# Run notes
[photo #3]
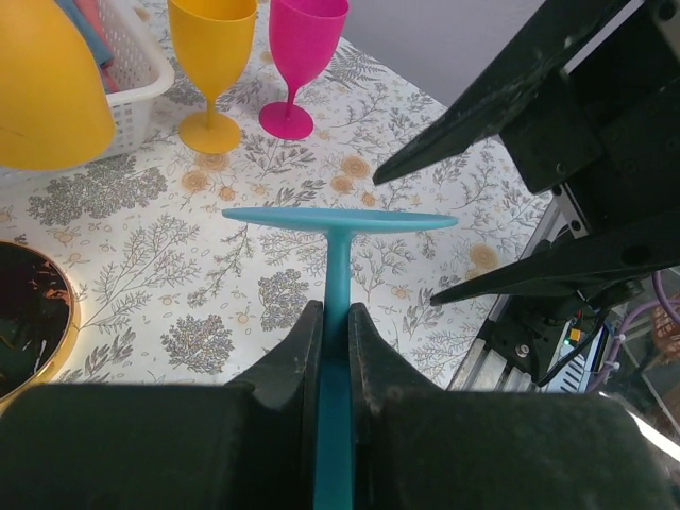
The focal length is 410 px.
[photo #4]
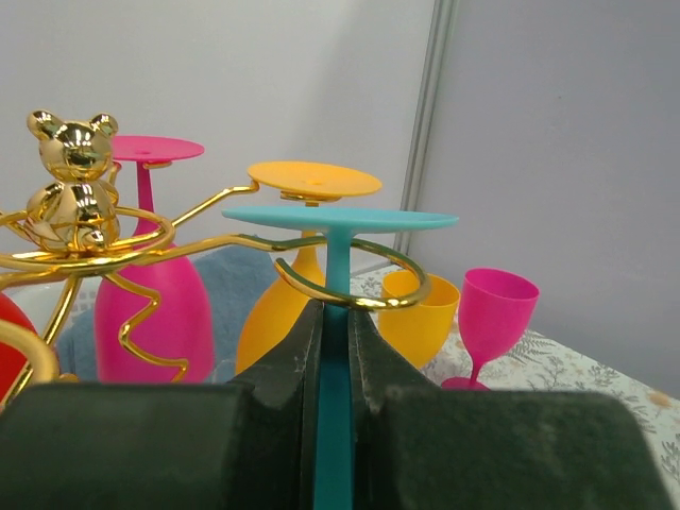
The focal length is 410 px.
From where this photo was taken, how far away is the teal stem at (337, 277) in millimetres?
128 millimetres.

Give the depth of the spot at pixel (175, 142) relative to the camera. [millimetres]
272 millimetres.

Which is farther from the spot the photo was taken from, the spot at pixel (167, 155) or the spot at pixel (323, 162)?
The spot at pixel (323, 162).

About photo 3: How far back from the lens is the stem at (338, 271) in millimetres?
119 millimetres.

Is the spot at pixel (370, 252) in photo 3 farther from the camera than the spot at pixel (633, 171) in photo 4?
Nope.

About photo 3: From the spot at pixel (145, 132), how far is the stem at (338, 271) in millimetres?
424 millimetres.

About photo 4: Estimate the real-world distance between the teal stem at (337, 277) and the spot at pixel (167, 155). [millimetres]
166 millimetres.

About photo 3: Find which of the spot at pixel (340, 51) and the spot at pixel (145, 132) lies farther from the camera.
The spot at pixel (340, 51).

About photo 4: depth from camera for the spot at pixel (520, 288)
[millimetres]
486 millimetres.

